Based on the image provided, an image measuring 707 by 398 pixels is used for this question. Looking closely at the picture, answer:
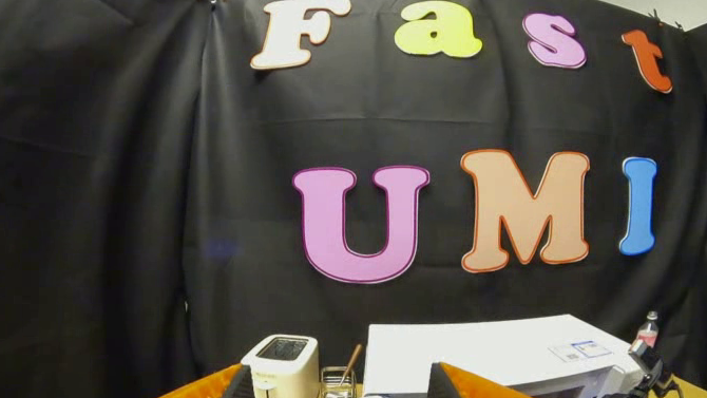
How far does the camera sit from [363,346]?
710mm

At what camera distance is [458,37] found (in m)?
0.78

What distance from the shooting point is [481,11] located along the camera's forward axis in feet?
2.58

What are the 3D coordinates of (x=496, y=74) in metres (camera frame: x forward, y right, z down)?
(0.750, 0.363, -0.362)

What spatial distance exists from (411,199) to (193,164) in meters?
0.56

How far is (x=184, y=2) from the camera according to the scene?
2.499 feet

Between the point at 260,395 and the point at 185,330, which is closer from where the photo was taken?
the point at 260,395

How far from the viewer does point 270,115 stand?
81.2 centimetres

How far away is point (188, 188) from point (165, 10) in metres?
0.58

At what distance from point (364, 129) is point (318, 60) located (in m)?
0.26

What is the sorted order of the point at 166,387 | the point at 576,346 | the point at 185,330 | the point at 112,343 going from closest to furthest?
the point at 576,346 < the point at 112,343 < the point at 166,387 < the point at 185,330

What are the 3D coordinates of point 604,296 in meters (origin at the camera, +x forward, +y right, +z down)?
(0.652, 0.644, 0.268)

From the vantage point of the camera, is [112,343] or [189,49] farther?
[189,49]

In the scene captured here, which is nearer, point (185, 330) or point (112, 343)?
point (112, 343)

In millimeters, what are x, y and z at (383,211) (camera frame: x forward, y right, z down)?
(745, 67, 32)

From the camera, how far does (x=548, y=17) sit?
752mm

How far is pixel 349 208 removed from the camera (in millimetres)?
756

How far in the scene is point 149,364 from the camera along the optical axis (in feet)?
1.88

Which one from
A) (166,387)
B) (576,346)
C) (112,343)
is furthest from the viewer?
(166,387)

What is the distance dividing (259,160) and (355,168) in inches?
9.36

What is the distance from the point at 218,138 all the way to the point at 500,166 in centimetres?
69.8

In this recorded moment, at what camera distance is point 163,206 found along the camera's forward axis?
70.4 cm

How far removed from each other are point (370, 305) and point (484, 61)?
74.1 cm
